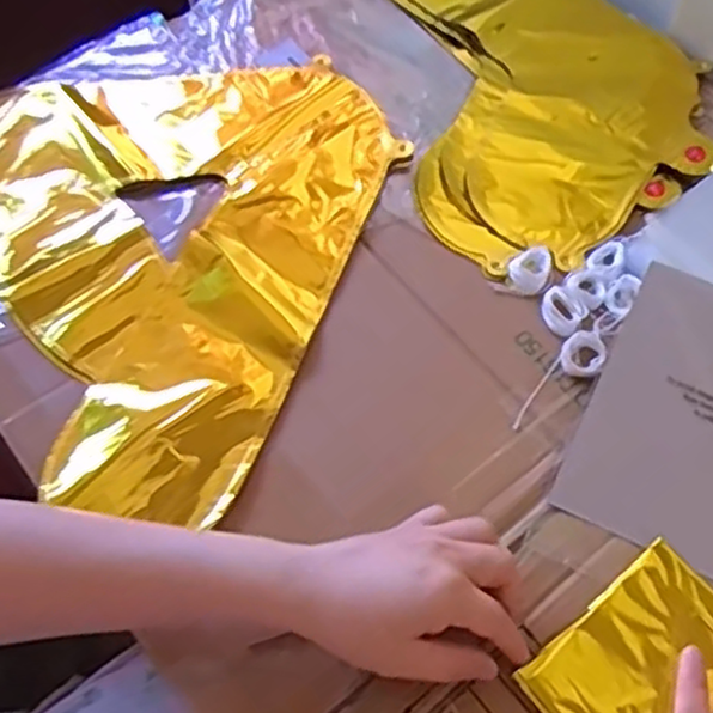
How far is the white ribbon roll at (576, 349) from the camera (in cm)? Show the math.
Opposite edges: (558, 355), (606, 355)
Real span ≈ 3.0 cm
Apparent span = 606 - 558 = 48 px
Focal length ≈ 850 px
Distance from the camera = focal length × real span / apparent span = 850 × 3.0 / 48 = 53.1 cm
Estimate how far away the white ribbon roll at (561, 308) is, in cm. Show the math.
Opposite edges: (543, 295), (578, 327)
Real span ≈ 3.1 cm
Apparent span = √((578 - 543)² + (327 - 295)²) = 47 px
Distance from the camera = focal length × real span / apparent span = 850 × 3.1 / 47 = 56.1 cm
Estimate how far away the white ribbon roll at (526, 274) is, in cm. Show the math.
Opposite edges: (530, 247), (530, 296)
Real span ≈ 3.2 cm
Apparent span = 296 - 247 = 49 px
Distance from the camera = focal length × real span / apparent span = 850 × 3.2 / 49 = 55.5 cm
